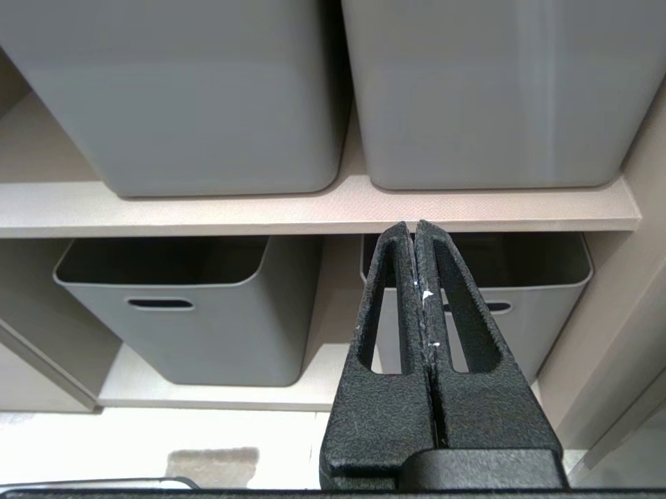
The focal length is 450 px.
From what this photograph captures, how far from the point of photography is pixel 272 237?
547mm

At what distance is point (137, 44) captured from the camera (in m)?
0.326

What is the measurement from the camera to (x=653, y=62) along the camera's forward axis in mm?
290

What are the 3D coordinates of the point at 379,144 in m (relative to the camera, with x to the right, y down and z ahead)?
(0.040, -0.087, 0.372)

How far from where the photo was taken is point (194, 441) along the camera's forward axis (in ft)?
2.415

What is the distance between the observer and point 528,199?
391 mm

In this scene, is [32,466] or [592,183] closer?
[592,183]

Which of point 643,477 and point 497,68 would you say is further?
point 643,477

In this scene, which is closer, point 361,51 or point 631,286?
point 361,51

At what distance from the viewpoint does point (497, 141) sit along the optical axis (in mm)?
352

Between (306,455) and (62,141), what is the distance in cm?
53.6

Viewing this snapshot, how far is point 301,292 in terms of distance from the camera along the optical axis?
70.6cm

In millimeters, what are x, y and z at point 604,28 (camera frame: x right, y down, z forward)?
(177, -144, 277)

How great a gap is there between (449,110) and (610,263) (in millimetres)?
233

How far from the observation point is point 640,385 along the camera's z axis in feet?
1.553

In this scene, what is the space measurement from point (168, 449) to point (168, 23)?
0.645 metres

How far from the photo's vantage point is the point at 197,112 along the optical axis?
366 mm

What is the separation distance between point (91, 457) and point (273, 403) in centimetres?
29.5

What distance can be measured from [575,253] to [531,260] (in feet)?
0.447

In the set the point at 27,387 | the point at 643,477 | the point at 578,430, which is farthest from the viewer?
the point at 27,387

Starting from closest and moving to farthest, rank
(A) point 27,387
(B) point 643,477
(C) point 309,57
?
(C) point 309,57, (B) point 643,477, (A) point 27,387

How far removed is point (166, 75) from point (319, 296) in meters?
0.544

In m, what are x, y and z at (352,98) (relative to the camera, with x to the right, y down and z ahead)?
(0.022, -0.160, 0.477)
